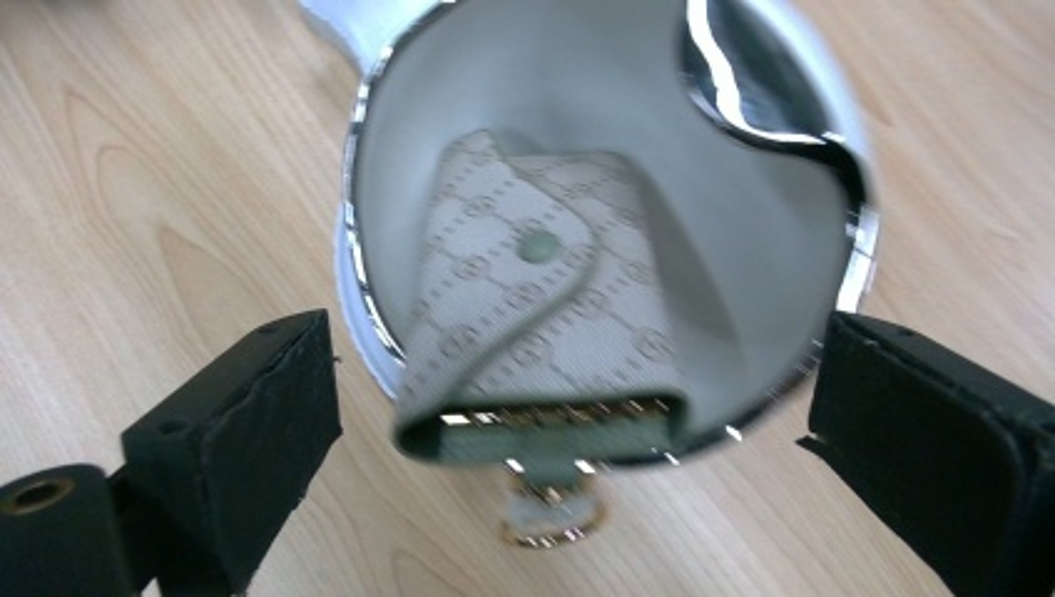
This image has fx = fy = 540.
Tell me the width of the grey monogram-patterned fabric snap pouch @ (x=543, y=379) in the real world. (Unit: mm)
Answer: 59mm
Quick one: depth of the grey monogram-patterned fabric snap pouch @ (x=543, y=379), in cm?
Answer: 11.6cm
